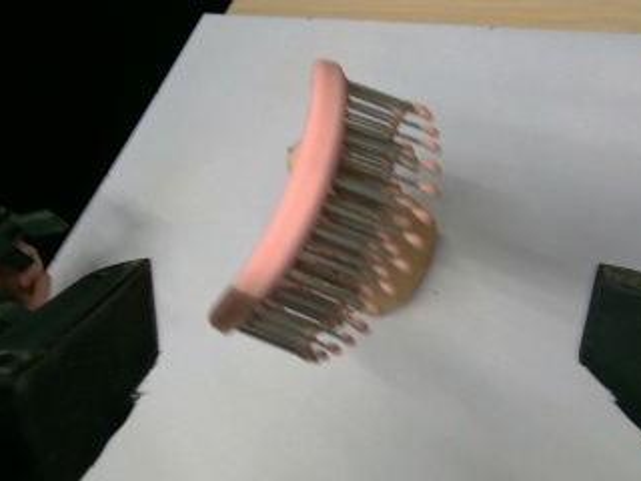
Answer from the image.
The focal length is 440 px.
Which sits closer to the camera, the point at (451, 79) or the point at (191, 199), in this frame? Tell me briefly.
The closer one is the point at (451, 79).
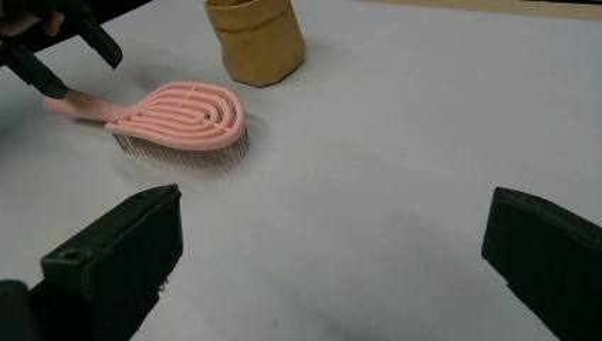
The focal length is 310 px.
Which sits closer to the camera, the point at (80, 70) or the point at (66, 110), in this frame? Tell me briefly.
The closer one is the point at (66, 110).
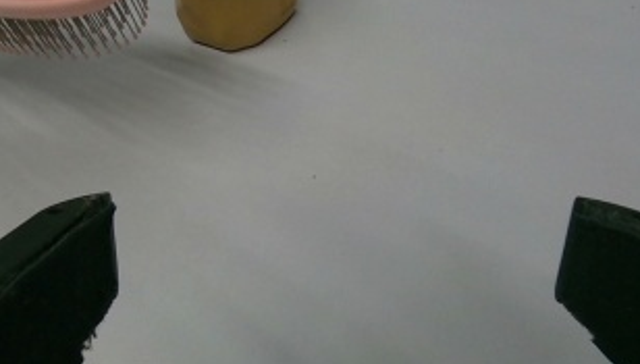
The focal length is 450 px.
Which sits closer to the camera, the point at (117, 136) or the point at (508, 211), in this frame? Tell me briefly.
The closer one is the point at (508, 211).
